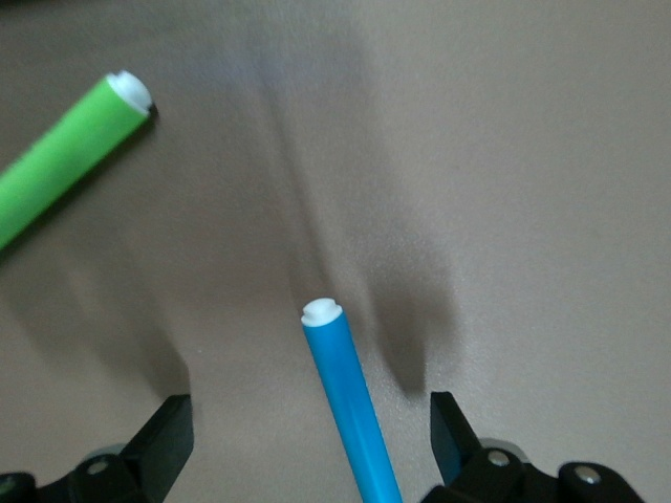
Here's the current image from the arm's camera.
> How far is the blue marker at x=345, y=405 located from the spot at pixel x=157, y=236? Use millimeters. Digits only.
88
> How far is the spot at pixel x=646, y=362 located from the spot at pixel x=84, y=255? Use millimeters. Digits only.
214
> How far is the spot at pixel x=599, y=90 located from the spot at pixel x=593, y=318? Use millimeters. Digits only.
83
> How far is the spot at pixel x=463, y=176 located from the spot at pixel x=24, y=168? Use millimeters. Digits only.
138
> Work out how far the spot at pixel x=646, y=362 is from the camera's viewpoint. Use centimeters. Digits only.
15.8
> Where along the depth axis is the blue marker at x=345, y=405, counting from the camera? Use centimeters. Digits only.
14.3
